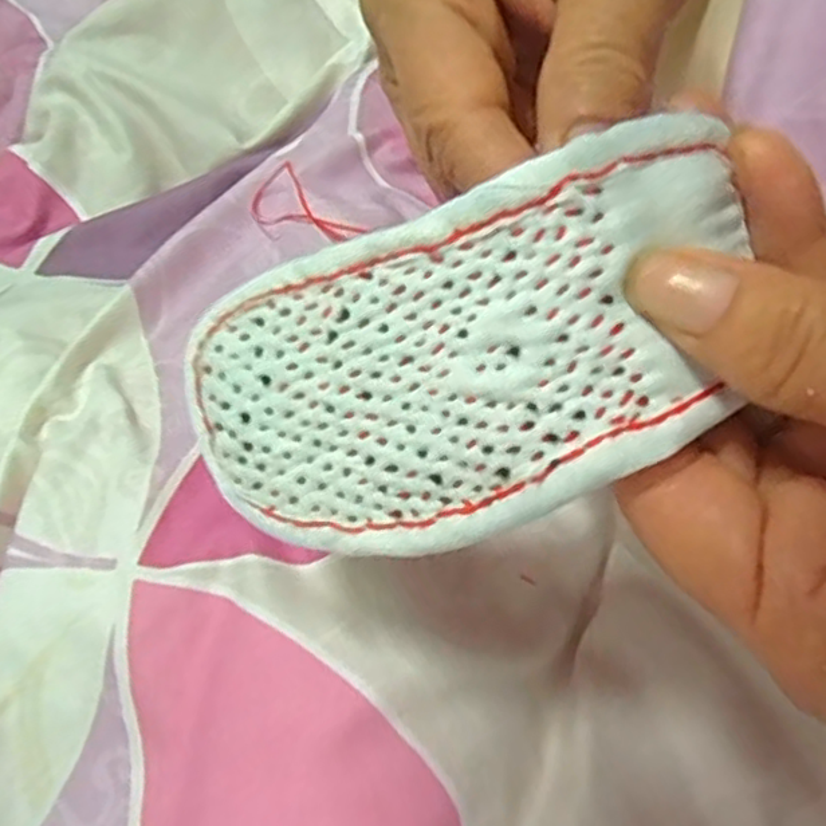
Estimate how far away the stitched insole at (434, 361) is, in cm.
15.2
